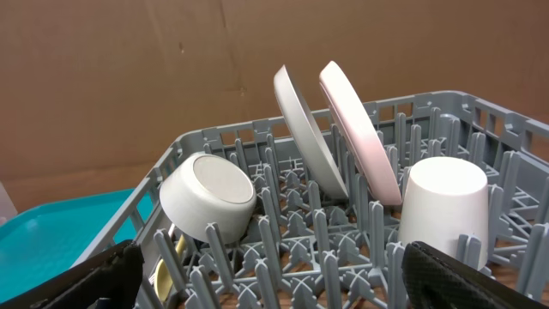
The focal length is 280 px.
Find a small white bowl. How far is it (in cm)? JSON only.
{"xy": [207, 190], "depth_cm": 29.7}
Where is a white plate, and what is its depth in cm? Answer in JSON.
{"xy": [300, 121], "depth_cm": 27.5}
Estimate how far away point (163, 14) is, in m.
0.544
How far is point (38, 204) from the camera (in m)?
0.579
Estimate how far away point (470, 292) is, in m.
0.064
